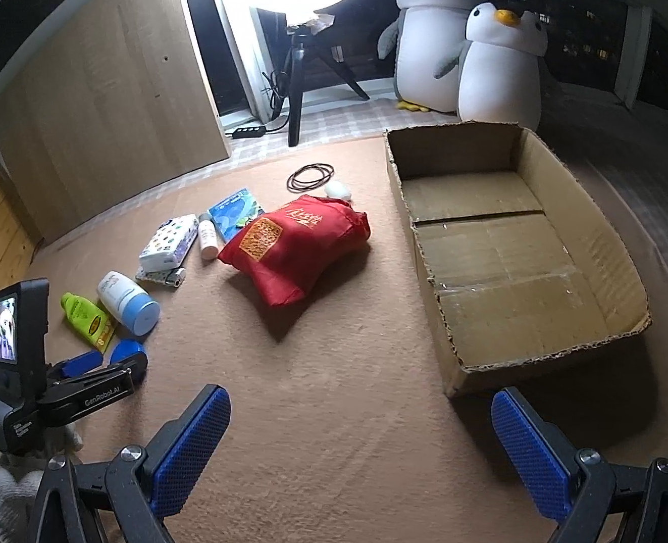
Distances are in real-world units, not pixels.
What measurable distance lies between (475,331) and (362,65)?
535 millimetres

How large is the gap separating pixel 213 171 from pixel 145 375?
12.91 inches

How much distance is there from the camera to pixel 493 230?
272 millimetres

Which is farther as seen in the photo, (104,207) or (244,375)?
(104,207)

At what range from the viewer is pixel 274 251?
25.7cm

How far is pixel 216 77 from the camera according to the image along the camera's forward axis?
49.0cm

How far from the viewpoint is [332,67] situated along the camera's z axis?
0.446 meters

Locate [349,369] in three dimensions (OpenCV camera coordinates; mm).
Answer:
(11, 73, 226)

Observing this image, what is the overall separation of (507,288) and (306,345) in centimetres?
17.3

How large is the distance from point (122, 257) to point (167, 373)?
0.230 meters

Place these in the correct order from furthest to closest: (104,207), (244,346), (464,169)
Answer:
(104,207)
(464,169)
(244,346)

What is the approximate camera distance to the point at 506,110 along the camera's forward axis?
0.306 metres

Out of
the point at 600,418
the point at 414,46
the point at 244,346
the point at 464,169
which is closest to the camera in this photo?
the point at 600,418

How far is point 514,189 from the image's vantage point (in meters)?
0.298

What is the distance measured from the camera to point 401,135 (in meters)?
0.302

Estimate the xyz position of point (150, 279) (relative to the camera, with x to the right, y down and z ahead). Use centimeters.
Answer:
(-21.7, 0.5, 32.4)

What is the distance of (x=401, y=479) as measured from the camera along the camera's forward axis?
6.67 inches

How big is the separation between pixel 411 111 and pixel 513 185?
0.807 feet

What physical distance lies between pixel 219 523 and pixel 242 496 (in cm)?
3.3

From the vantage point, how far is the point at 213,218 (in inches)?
14.25

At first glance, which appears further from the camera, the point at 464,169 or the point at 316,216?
the point at 464,169

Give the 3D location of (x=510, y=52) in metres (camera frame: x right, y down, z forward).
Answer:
(0.197, -0.266, 0.257)

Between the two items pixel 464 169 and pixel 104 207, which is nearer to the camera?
pixel 464 169
